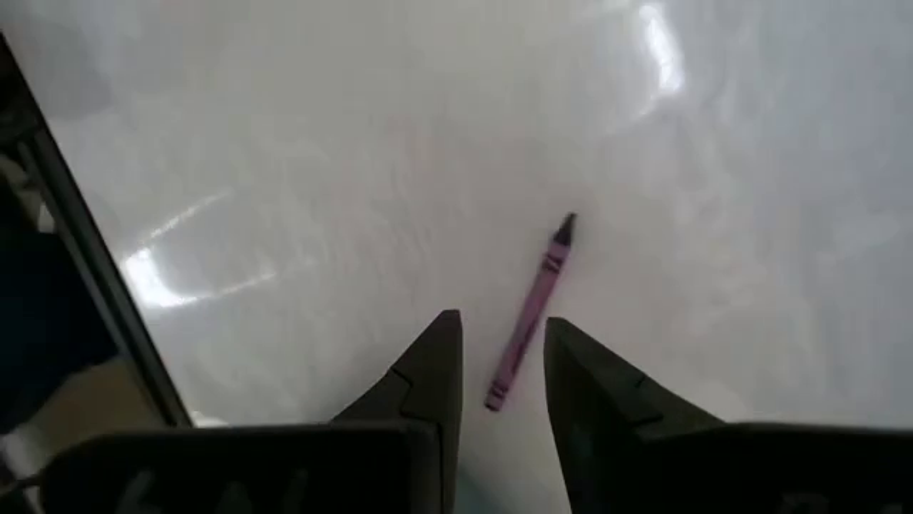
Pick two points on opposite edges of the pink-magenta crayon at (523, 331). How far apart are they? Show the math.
Actual size: about 9.5 cm
Edge pixels: (490, 409), (573, 213)
Size in the image = sqrt((573 - 490)^2 + (409 - 213)^2) = 213 px
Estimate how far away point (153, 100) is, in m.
0.212
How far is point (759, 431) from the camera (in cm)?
4.0
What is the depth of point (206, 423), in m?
0.242
